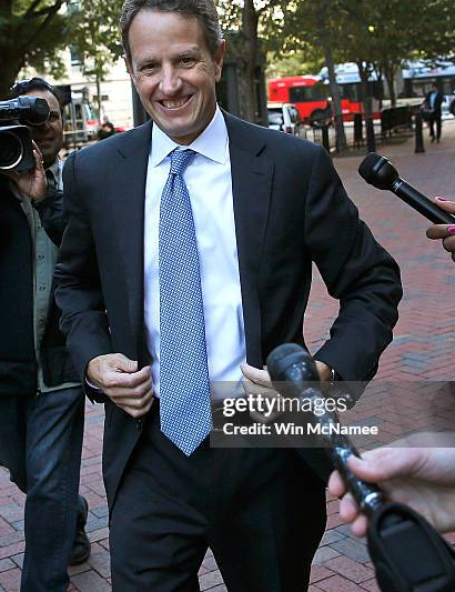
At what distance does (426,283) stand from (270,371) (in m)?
7.82

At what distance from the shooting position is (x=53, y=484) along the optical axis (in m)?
3.60

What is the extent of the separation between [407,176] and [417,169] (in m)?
1.30

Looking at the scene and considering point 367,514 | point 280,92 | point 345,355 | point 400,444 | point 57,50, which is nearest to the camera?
point 367,514

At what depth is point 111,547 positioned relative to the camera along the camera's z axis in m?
2.47

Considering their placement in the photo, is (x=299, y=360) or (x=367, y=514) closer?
(x=367, y=514)

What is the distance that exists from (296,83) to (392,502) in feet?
172

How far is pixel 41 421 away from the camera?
3.65 meters

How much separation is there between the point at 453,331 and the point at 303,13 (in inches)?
588

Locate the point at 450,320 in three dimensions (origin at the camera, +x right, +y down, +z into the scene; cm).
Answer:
(178, 20, 777)

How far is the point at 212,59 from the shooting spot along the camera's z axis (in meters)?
2.51

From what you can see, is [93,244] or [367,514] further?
[93,244]

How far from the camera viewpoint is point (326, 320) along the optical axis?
320 inches

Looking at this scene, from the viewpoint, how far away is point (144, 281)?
2.47m

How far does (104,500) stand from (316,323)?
3557 mm

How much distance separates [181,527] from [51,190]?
160 centimetres

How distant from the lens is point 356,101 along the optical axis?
49117mm

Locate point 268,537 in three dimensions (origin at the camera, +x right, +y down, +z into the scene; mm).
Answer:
(102, 604, 2434)

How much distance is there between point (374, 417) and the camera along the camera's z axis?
190cm

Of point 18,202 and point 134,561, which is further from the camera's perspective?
point 18,202

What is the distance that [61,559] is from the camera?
3586 millimetres

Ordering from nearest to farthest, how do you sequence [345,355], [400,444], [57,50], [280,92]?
[400,444], [345,355], [57,50], [280,92]

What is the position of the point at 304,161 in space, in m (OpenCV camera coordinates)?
(0.20, -0.34, 2.49)
